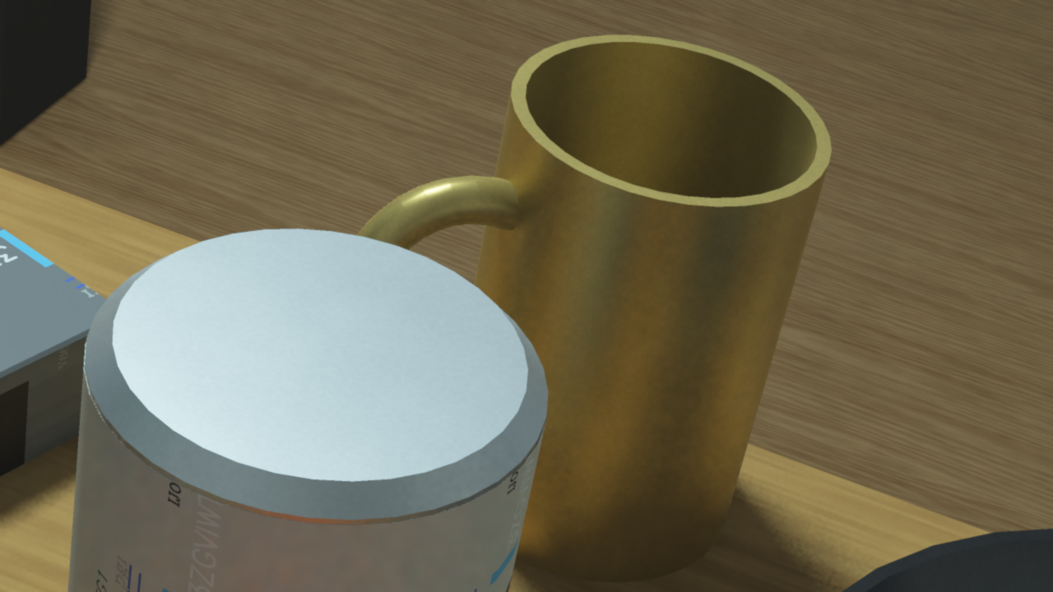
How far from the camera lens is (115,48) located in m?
2.304

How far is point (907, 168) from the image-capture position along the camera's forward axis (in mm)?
2377

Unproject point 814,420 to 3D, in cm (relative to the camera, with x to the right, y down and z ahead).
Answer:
(25.5, 11.0, 198.1)

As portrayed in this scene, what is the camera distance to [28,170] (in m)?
2.093

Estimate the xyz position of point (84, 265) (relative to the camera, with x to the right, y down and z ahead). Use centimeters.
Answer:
(-10.9, -0.7, 55.0)

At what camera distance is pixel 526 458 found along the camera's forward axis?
0.349 meters

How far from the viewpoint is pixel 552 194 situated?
442 mm

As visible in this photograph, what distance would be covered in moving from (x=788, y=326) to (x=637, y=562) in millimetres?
1624

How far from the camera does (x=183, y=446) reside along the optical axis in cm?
33.1

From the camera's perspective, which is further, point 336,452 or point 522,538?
point 522,538

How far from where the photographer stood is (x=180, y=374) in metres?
0.344

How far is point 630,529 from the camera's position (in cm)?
48.0

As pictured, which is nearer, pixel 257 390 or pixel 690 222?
pixel 257 390

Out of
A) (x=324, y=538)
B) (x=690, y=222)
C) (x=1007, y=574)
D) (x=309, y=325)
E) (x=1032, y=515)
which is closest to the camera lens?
(x=324, y=538)

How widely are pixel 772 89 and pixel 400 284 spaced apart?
0.135 metres

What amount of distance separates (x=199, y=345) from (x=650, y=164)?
0.174 meters

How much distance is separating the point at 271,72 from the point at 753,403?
1.880 m
